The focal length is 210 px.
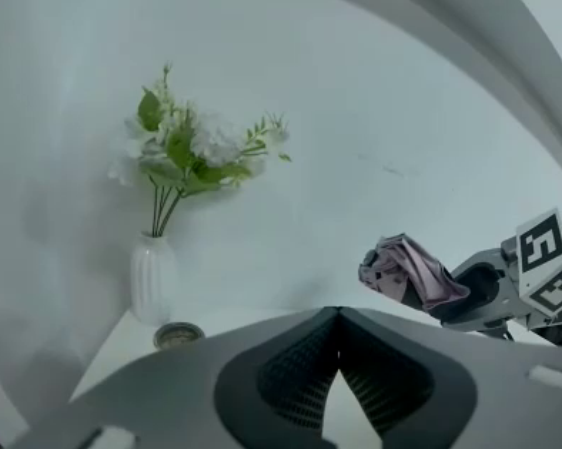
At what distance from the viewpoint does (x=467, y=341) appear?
57 millimetres

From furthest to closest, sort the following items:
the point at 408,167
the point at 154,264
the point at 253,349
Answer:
1. the point at 408,167
2. the point at 154,264
3. the point at 253,349

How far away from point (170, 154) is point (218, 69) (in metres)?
0.195

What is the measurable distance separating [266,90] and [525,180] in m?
0.780

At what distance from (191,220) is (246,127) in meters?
0.158

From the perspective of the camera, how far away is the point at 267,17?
0.826ft

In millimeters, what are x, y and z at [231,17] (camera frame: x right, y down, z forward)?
(-94, -306, 248)

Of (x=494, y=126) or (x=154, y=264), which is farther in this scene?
(x=494, y=126)

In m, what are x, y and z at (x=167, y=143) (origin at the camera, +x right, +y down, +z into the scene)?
(-0.096, -0.064, 0.168)

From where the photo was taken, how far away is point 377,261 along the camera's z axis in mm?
245

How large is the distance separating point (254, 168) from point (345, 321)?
139 millimetres

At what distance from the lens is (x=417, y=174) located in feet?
1.128

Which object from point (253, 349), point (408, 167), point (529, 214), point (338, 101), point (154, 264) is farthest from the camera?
point (529, 214)

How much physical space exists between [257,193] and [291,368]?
0.274 m

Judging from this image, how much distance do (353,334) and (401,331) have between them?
0.023 meters

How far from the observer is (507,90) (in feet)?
0.991

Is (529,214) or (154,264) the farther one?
(529,214)

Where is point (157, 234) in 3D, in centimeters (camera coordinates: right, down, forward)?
(-15.9, 1.5, 27.3)

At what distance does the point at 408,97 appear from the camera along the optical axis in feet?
0.991

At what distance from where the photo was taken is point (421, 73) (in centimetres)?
28.9

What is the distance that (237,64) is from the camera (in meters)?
0.272

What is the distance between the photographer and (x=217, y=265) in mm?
350
